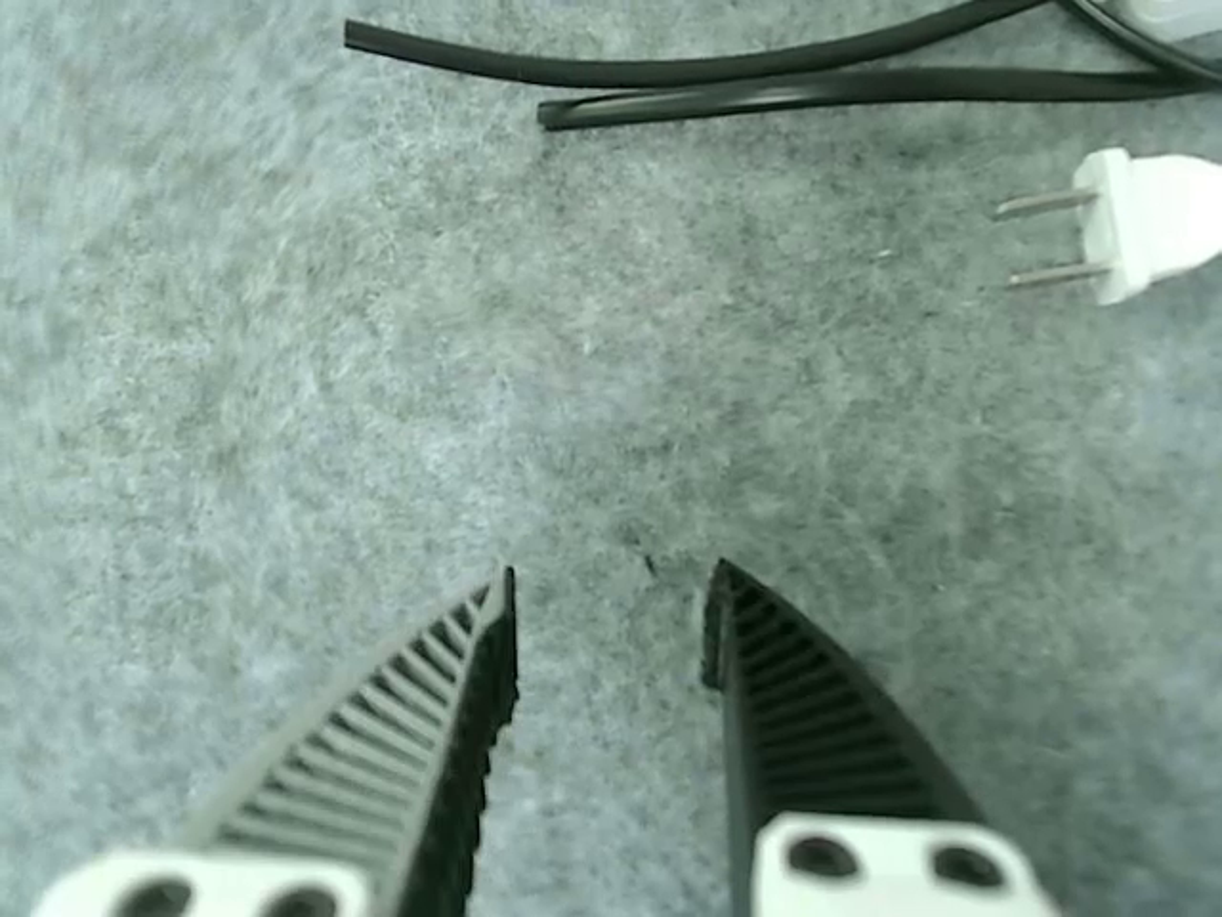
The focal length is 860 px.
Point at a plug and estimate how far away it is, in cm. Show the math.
Location: (1146, 218)
Endpoints: (1109, 149), (1109, 304)
Size in the image = 304 - 149 = 155 px
Real size ≈ 2.5 cm
Distance from the camera = focal length × real size / size in the image = 860 × 2.5 / 155 = 13.9 cm
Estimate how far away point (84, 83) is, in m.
0.186
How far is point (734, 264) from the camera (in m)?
0.160
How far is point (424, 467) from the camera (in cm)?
16.2
